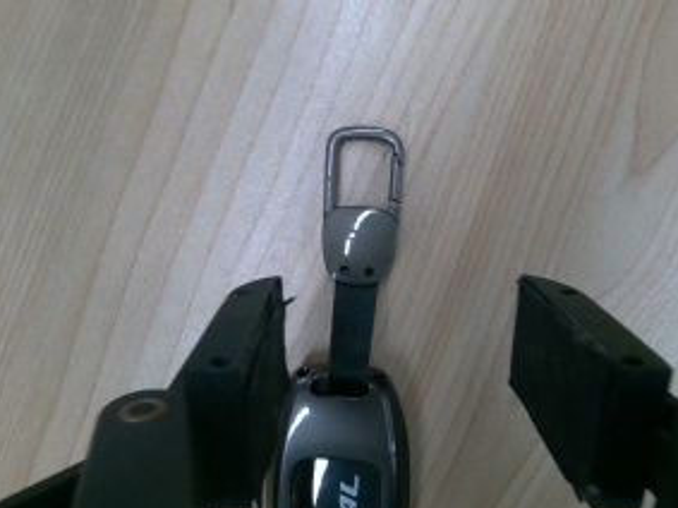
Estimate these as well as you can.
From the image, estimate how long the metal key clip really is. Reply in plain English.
It measures roughly 4.2 cm.
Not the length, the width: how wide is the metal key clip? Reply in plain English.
Something like 2.0 cm.
